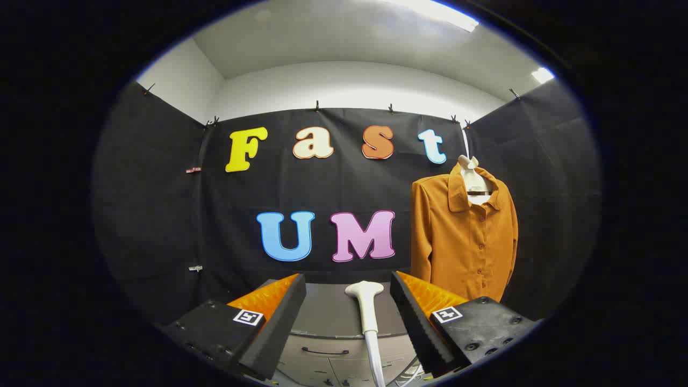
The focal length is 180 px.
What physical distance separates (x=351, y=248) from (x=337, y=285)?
383 millimetres

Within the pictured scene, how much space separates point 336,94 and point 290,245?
45.19 inches

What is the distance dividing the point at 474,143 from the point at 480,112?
22.12 inches

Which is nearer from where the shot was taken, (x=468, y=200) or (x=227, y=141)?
(x=468, y=200)

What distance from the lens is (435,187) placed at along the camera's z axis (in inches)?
17.58

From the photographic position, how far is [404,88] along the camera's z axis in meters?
1.071

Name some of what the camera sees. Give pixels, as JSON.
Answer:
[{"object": "hose", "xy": [374, 357]}]

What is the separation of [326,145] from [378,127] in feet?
1.156

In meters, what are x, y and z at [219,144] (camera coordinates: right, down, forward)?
(-0.833, -0.416, 0.866)

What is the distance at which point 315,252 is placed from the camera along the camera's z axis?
0.889 metres

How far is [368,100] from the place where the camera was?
40.44 inches

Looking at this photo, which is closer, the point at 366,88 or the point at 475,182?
the point at 475,182

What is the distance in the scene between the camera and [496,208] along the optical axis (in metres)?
0.397

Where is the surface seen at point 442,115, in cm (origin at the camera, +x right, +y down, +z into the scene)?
(74.3, -77.1, 108.6)

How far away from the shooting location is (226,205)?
2.780 feet

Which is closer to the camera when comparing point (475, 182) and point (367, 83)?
point (475, 182)

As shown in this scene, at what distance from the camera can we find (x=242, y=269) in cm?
82.7

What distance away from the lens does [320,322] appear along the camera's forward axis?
316 mm
